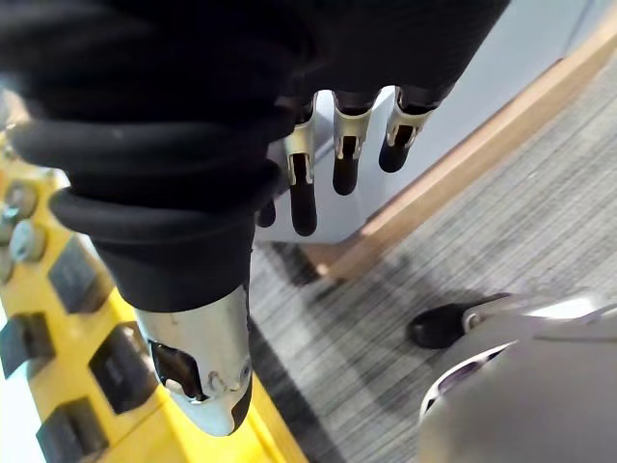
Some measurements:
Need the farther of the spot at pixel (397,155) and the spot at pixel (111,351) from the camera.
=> the spot at pixel (111,351)
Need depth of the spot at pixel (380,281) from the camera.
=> 610 mm
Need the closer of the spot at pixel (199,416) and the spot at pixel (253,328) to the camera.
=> the spot at pixel (199,416)
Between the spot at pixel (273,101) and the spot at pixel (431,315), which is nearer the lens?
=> the spot at pixel (273,101)
